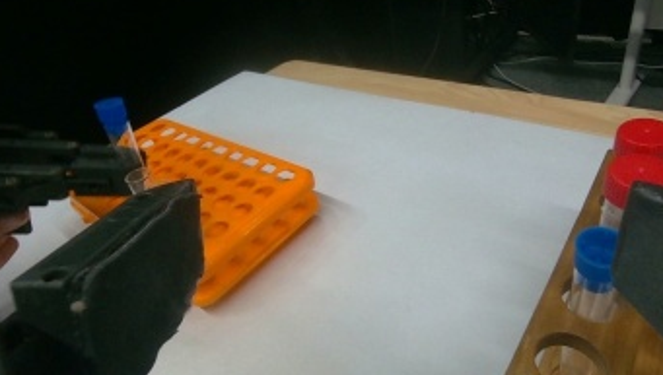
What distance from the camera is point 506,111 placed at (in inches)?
18.37

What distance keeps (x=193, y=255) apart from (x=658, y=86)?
189.3 centimetres

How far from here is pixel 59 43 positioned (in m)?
0.986

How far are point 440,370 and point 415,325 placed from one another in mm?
32

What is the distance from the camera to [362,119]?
1.579 ft

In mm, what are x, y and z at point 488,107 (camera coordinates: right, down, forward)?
(185, -93, 480)

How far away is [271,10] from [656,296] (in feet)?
5.448

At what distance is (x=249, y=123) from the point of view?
0.536 metres

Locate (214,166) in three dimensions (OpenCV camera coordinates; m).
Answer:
(-0.101, -0.019, 0.377)

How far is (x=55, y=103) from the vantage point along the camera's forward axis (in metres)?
1.007

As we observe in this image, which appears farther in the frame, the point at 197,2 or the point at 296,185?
the point at 197,2

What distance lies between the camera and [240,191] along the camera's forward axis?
0.343 meters

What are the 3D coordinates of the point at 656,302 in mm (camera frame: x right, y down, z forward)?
(59, 21, 73)

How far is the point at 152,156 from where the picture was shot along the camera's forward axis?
418 millimetres

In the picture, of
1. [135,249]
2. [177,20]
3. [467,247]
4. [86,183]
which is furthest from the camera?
[177,20]

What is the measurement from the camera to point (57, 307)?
58mm

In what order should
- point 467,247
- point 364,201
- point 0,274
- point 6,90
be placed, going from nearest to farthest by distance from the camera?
1. point 467,247
2. point 364,201
3. point 0,274
4. point 6,90

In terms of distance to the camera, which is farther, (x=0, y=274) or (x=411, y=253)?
(x=0, y=274)

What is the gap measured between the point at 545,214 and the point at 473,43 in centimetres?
158.2

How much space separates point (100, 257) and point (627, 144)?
178mm

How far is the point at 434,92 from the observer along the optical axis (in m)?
0.540

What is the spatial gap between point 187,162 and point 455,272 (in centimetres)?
25.3
